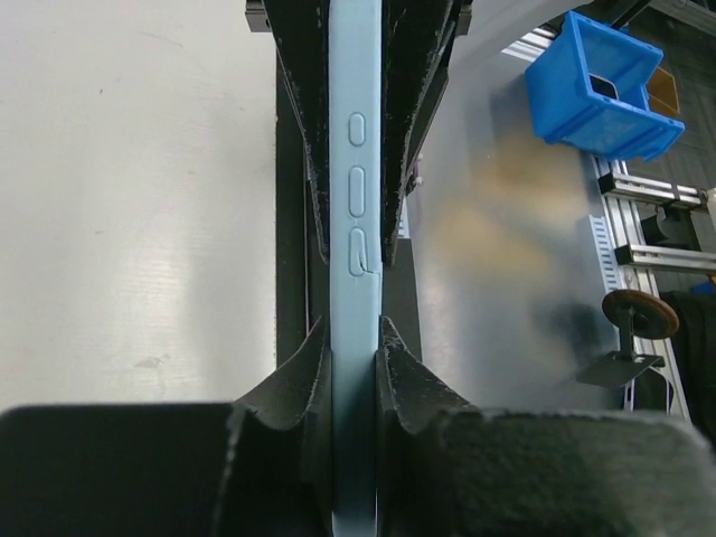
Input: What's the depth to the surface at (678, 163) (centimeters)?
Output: approx. 237.6 centimeters
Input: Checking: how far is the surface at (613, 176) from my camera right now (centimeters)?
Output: approx. 72.0 centimeters
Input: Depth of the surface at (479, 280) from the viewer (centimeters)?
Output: approx. 57.2 centimeters
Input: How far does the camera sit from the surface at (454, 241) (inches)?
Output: approx. 22.6 inches
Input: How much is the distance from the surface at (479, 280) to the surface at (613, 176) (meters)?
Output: approx. 0.347 meters
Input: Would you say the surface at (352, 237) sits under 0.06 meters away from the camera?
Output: no
